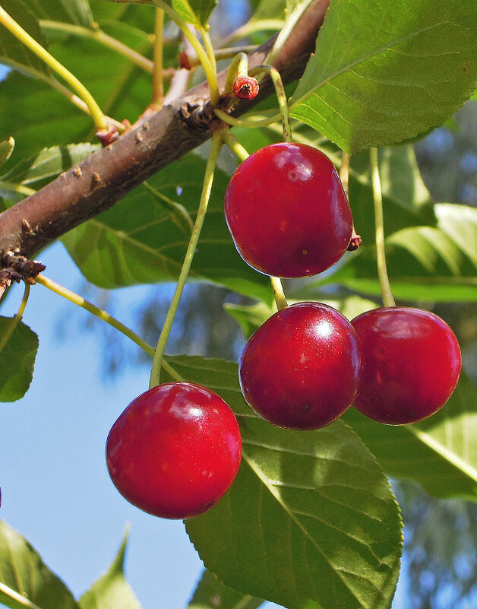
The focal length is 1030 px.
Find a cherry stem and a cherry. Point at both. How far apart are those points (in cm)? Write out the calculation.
Cherry stem: pixel (187, 256), depth ≈ 15.2 cm
Cherry: pixel (175, 451), depth ≈ 13.6 cm
Difference across the image ≈ 2.6 cm
Depth difference = 15.2 - 13.6 = 1.6 cm
Straight-line distance = sqrt(difference across the image^2 + depth difference^2) = sqrt(2.6^2 + 1.6^2) = 3.1 cm
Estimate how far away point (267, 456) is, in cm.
17.6
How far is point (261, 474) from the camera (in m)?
0.17
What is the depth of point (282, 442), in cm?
17.5
